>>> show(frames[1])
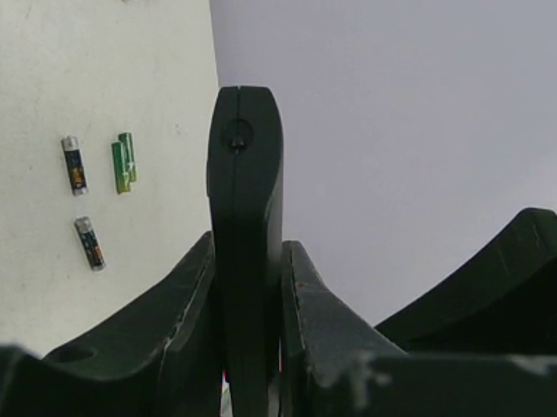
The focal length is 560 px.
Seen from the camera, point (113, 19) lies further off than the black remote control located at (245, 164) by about 0.399 m.
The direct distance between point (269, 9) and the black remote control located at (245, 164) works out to 0.771 m.
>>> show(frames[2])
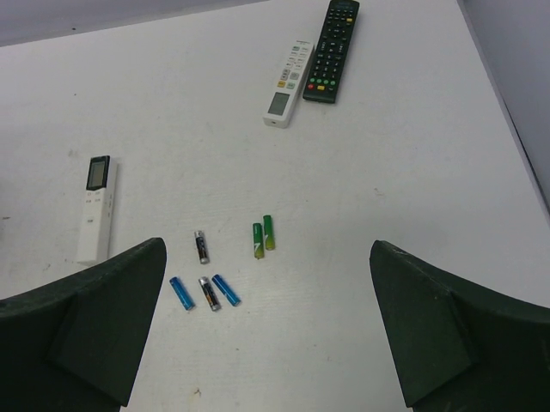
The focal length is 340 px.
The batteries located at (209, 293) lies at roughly 0.399 m from the camera.
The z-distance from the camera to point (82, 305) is 0.084 m.
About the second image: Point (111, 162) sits 0.475 m from the camera.
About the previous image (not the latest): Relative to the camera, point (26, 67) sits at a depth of 0.365 m.
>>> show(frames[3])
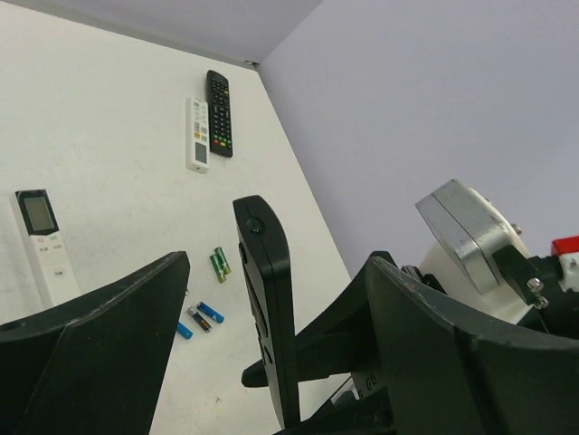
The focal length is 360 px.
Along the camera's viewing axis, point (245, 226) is 0.117 m out.
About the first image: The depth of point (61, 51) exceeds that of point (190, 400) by 0.326 m.
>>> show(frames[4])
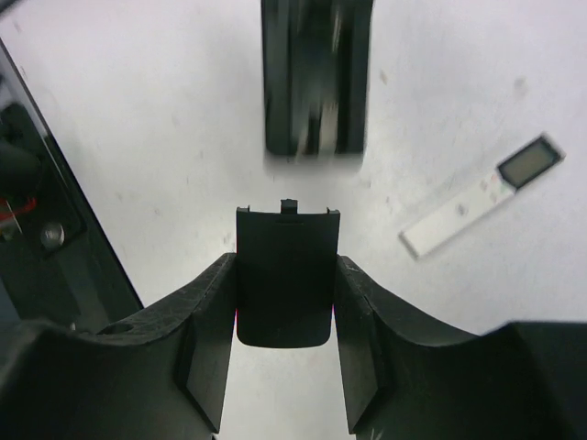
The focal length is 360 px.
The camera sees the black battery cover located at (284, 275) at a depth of 0.145 m.
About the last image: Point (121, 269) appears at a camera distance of 0.397 m.
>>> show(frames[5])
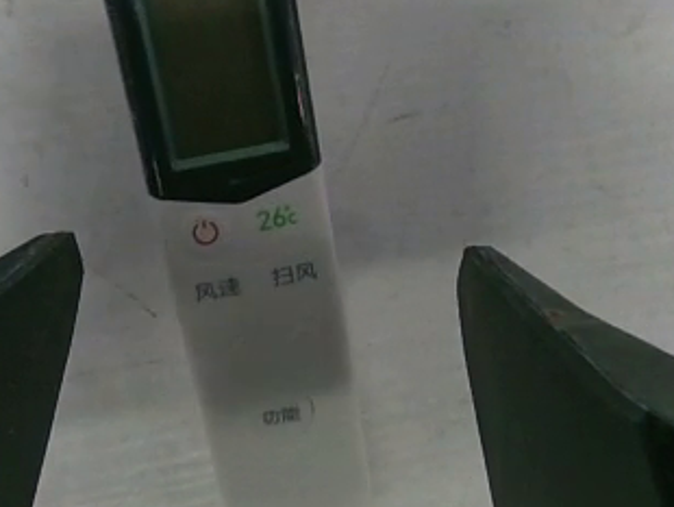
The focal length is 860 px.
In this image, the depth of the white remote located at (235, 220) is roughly 0.140 m.
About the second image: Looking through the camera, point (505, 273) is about 0.373 m away.
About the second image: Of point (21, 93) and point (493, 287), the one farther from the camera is point (21, 93).
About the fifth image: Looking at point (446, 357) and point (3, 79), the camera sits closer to point (3, 79).
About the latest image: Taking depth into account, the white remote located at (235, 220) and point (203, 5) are 0.035 m apart.
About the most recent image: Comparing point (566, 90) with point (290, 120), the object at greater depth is point (566, 90).
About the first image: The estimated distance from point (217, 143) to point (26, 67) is 0.319 m.
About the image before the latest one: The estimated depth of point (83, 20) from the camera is 0.455 m.
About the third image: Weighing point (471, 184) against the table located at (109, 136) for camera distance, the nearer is the table located at (109, 136).
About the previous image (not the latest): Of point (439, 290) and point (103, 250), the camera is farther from point (103, 250).
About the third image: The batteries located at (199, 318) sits 0.482 m from the camera.
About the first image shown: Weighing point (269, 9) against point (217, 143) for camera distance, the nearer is point (217, 143).
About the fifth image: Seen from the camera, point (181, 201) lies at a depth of 0.137 m.
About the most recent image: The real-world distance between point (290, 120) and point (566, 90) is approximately 0.062 m.
